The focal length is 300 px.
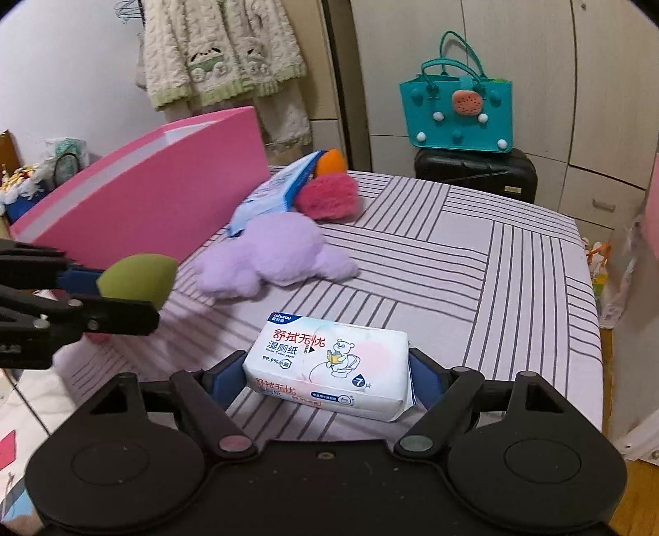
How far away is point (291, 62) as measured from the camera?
0.860 meters

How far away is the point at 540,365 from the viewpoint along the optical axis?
0.479 ft

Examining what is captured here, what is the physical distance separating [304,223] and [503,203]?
0.718 ft

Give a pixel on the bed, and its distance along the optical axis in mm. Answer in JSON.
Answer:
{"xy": [515, 264], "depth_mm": 213}

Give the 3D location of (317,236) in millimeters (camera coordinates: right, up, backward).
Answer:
(-5, 35, -217)

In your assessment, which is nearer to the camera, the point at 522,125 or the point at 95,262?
the point at 95,262

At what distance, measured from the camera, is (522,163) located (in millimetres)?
646

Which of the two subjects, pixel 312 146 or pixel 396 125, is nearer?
pixel 396 125

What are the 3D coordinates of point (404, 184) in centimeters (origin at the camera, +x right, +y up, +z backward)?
(9.3, 11.8, -33.5)

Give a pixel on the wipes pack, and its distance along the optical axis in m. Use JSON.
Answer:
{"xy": [330, 371], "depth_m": 0.127}

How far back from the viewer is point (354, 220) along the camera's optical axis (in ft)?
0.943

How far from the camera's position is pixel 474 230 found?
0.251 metres

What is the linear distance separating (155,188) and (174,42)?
0.791 metres

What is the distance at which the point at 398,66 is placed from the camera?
0.756 metres

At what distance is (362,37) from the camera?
0.732 m

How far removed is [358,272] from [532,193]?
0.712 m

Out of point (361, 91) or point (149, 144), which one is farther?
point (361, 91)

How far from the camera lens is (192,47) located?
65.5cm

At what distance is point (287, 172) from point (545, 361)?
1.006 ft
